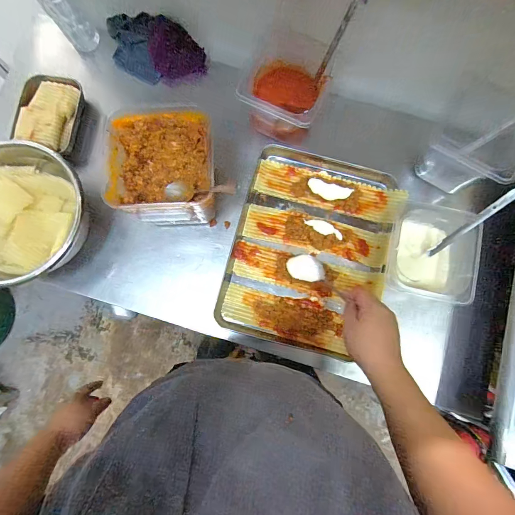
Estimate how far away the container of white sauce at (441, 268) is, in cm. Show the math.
Edges: (443, 206), (427, 299)
Actual span ≈ 18.5 cm
Span in pixels = sqrt((443 - 427)^2 + (299 - 206)^2) = 94 px
Focal length ≈ 320 px
Distance from the camera = focal length * actual span / span in pixels = 320 * 18.5 / 94 = 63.0 cm
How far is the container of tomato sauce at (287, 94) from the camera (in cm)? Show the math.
Edges: (304, 34), (263, 134)
Actual span ≈ 21.8 cm
Span in pixels = sqrt((304 - 263)^2 + (134 - 34)^2) = 108 px
Distance from the camera = focal length * actual span / span in pixels = 320 * 21.8 / 108 = 64.6 cm
